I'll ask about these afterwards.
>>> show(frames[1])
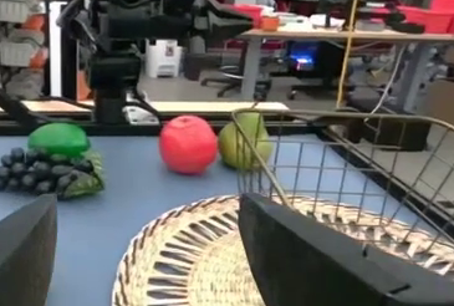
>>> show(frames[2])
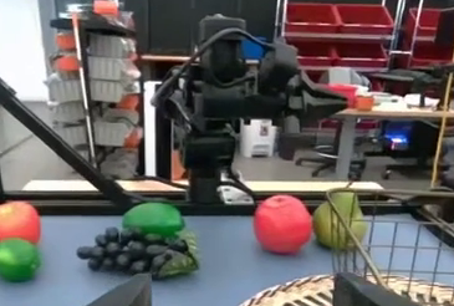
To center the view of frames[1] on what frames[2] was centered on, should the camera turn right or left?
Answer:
Left.
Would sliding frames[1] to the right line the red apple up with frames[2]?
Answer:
Yes.
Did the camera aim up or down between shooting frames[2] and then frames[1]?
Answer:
Down.
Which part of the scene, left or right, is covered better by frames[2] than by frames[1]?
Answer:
Left.
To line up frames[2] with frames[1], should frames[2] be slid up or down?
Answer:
Up.
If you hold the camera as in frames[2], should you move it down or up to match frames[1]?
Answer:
Down.
